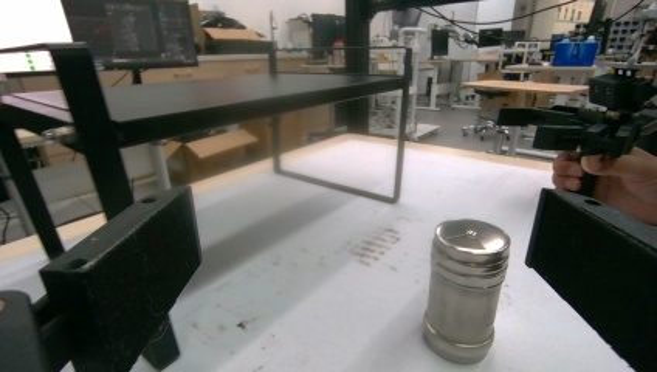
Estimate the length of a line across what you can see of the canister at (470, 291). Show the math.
True size ≈ 3.6 cm
Opposite edges: (430, 287), (497, 295)
Size in the image = √((497 − 430)² + (295 − 287)²) = 67 px
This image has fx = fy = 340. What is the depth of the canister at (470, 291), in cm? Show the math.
Distance = focal length × true size ÷ size in the image = 340 × 3.6 ÷ 67 = 18.3 cm
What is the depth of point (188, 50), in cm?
164.2
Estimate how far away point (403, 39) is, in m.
2.558
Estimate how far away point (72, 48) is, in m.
0.135
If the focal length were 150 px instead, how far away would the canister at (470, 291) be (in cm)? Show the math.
Distance = focal length × true size ÷ size in the image = 150 × 3.6 ÷ 67 = 8.1 cm
